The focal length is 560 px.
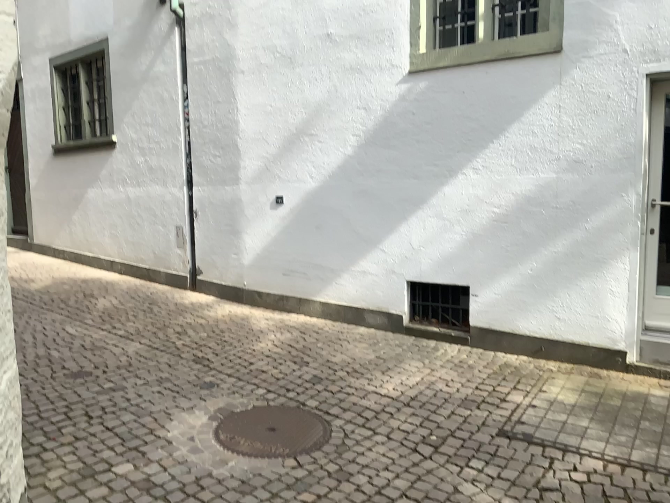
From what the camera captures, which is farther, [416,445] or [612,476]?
[416,445]

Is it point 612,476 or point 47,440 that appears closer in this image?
point 612,476

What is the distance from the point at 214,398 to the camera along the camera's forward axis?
409cm

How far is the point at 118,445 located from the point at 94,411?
562 millimetres

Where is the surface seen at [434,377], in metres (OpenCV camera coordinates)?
(0.83, 0.99, 4.39)

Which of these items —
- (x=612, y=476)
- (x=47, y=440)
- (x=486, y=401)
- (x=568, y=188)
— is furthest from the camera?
(x=568, y=188)

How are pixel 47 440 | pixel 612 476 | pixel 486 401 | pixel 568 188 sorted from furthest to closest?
pixel 568 188 > pixel 486 401 > pixel 47 440 > pixel 612 476

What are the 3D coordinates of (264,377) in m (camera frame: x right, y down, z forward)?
(-0.53, 1.02, 4.52)

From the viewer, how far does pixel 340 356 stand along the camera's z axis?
16.2ft

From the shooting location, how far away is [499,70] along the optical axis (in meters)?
4.47

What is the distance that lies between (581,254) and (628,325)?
0.61 meters

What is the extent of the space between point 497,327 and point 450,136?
5.46ft

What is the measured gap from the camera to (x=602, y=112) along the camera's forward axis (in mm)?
4062

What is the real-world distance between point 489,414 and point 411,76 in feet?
9.54

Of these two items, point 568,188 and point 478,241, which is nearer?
point 568,188

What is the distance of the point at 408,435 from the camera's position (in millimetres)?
3537

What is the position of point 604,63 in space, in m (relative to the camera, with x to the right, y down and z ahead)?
(1.98, -1.36, 4.02)

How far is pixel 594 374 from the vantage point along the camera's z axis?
4.19 m

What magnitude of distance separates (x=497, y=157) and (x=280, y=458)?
2.88 m

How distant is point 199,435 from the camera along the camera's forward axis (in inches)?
137

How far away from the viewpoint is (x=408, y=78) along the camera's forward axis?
4941 mm

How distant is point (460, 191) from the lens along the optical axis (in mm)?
4754

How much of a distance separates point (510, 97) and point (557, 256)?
51.9 inches
